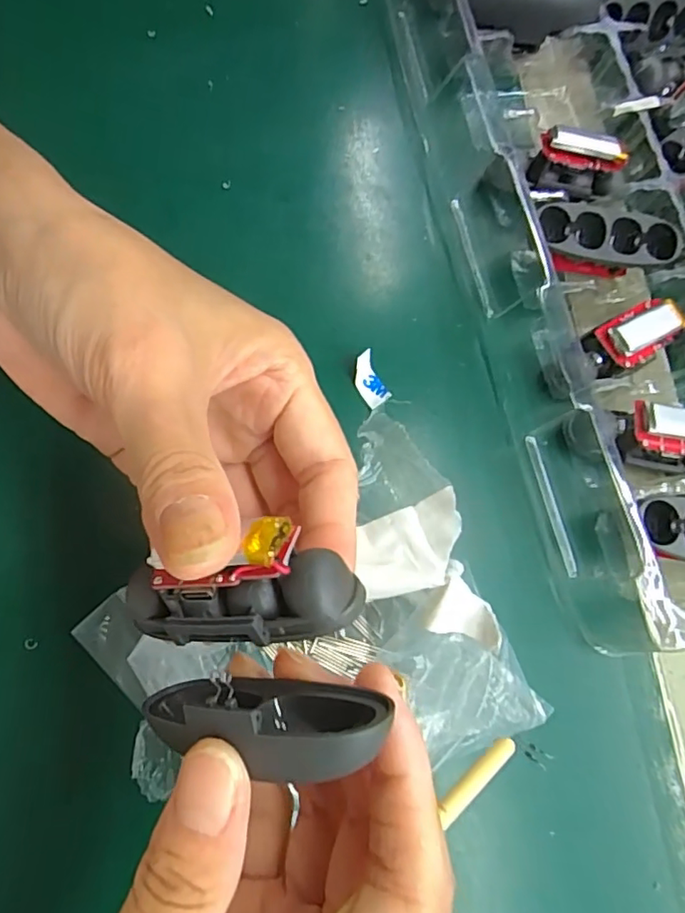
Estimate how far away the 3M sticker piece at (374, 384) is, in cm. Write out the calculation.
Endpoints: (357, 356), (380, 406)
Real size ≈ 2.4 cm
Size in the image = √((380 − 357)² + (406 − 356)²) = 55 px
Focal length ≈ 560 px
Distance = focal length × real size / size in the image = 560 × 2.4 / 55 = 24.4 cm
